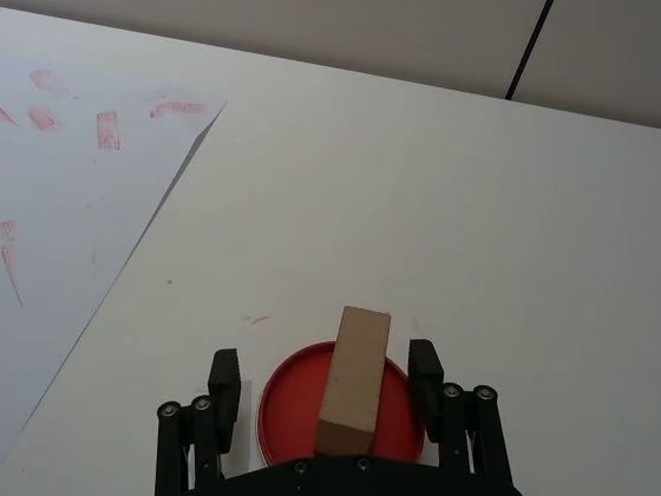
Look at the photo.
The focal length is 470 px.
How far does the point at <336, 351> lie from the point of view of this shot? -> 16.3 centimeters
checking depth order, the stamp at <354, 384> or the point at <610, 105> nearer the camera? -> the stamp at <354, 384>
How far is it from the point at <118, 469> over to the point at <610, 105>? -> 41.9 centimeters
The point at <314, 13> closer than 15 centimeters to the lens? -> nope
Between the point at <277, 328> and the point at <371, 139>, which is further from where the shot was taken? -> the point at <371, 139>
What depth would a depth sensor at the camera report for the point at <118, 469>? -> 17.2 centimeters
does the point at <388, 126> sit further than 20 centimeters away from the lens -> yep
